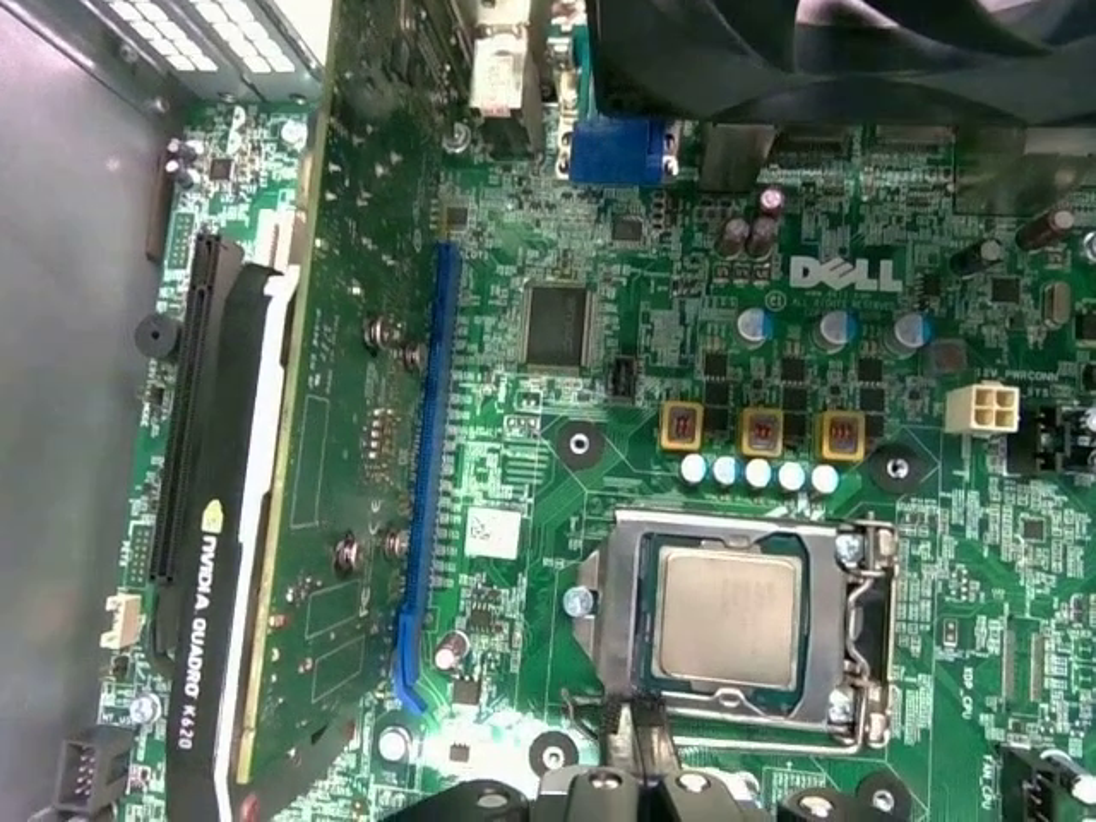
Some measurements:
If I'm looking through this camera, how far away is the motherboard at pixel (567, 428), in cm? Around 16.7 centimeters.
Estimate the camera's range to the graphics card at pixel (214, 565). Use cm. Estimated at 9.9 centimeters.
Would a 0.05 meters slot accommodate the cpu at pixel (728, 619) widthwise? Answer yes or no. Yes
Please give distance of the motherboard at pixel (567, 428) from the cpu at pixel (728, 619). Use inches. I'd say 2.3 inches.
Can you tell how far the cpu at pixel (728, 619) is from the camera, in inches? 6.1 inches or so.
